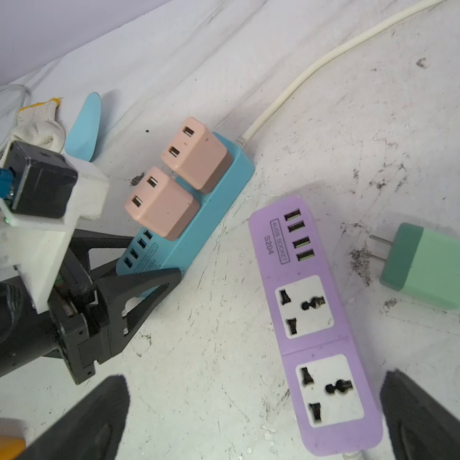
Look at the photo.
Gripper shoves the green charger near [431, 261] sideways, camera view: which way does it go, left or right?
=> Right.
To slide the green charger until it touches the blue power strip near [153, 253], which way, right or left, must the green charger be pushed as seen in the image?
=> Left.
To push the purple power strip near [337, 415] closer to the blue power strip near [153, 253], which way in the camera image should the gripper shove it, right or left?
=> Left.
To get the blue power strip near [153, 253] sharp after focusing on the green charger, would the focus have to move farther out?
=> Yes.
